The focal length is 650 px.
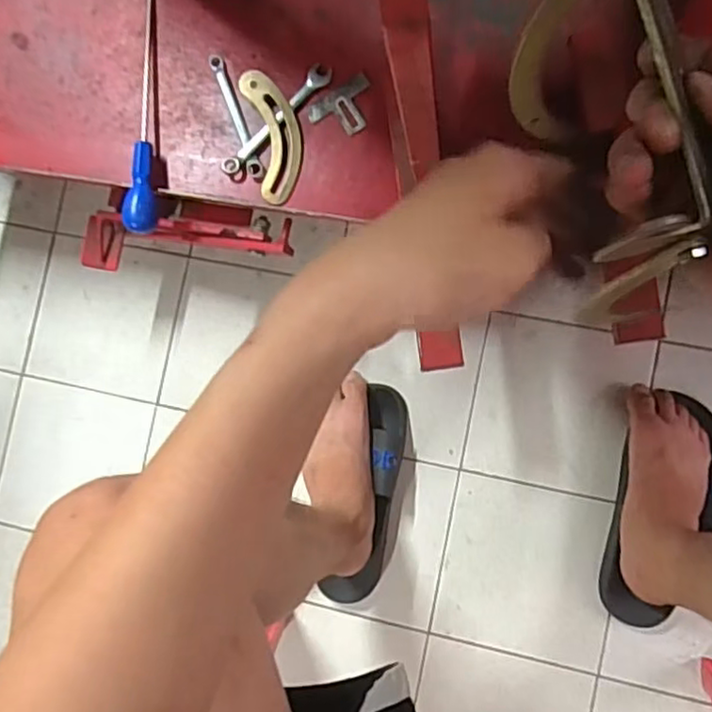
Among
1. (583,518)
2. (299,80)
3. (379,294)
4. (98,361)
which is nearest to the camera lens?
(379,294)

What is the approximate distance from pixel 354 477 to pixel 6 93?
561 mm

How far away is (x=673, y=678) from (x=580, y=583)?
5.60 inches

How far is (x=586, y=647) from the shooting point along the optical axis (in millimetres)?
762

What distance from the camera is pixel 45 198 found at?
87.1 centimetres

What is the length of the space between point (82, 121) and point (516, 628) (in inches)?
29.51

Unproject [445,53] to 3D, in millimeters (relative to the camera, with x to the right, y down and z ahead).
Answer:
(87, -298, 643)

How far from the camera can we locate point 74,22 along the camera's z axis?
691 millimetres

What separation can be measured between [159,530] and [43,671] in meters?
0.063

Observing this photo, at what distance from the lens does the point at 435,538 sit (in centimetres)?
79.8

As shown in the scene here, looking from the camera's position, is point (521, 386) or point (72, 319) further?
point (72, 319)

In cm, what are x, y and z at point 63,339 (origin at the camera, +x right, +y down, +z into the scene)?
(-38.9, -2.2, 87.0)

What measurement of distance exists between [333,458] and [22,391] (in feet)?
1.469

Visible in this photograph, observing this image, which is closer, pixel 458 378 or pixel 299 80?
pixel 299 80

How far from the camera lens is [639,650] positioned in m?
0.754

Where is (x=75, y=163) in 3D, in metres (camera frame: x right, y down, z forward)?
(-0.294, -0.202, 0.687)

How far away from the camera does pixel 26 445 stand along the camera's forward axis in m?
0.872

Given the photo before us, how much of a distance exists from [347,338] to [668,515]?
1.867 feet

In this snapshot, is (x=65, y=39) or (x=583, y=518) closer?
(x=65, y=39)

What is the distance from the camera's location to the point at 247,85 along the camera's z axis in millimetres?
652

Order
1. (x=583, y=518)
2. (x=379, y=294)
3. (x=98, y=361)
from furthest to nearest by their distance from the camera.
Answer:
1. (x=98, y=361)
2. (x=583, y=518)
3. (x=379, y=294)

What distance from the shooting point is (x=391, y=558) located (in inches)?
31.53

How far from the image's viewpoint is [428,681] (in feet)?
2.571
